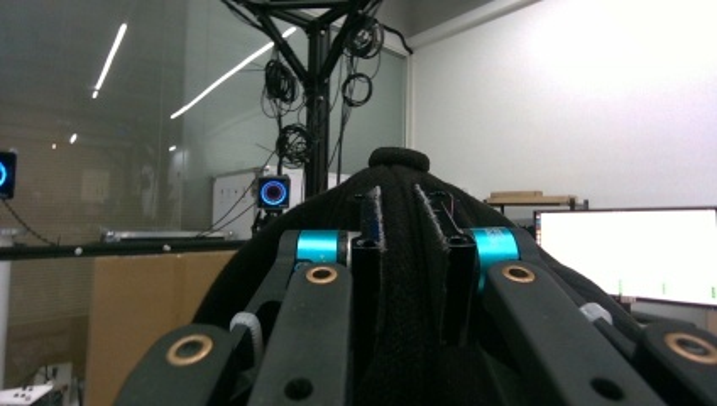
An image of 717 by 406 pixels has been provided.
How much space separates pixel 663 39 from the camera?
2333 millimetres

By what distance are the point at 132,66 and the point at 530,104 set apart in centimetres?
295.1

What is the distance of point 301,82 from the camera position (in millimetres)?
1636

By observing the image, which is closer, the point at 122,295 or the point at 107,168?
the point at 122,295

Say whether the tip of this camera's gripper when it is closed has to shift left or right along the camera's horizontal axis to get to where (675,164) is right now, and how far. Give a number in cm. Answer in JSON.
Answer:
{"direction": "right", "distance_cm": 194.6}

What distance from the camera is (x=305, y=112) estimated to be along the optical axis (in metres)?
1.64

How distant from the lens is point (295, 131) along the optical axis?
1.58m

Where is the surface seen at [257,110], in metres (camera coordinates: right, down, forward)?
(-0.806, -0.737, 2.952)

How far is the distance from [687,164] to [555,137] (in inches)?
31.69

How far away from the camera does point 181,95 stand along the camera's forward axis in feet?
8.63

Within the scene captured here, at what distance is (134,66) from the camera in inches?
96.98

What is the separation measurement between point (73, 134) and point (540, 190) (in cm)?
324.5

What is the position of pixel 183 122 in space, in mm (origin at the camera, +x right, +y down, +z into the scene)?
(-1251, -571, 2622)

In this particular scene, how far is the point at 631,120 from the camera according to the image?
2427mm

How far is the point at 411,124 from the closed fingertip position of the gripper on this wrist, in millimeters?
3896

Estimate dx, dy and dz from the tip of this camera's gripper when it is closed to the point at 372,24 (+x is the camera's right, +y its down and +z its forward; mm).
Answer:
(51, -735, 1388)

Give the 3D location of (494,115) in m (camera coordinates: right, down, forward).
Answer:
(1.185, -0.752, 3.188)

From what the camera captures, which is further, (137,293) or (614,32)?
(614,32)

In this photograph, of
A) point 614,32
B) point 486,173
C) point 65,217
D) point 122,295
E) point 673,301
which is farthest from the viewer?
point 486,173

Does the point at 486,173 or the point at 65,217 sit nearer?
the point at 65,217

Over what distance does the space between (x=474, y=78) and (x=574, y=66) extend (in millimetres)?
858

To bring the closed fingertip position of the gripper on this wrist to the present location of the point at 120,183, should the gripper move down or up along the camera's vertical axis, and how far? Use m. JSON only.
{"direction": "up", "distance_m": 0.129}

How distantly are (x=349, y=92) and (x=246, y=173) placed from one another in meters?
1.14

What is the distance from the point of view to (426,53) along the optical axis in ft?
12.69

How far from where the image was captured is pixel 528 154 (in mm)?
2946

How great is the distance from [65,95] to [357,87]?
1.88 m

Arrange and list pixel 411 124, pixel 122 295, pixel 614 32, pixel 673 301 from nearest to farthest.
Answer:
pixel 673 301
pixel 122 295
pixel 614 32
pixel 411 124
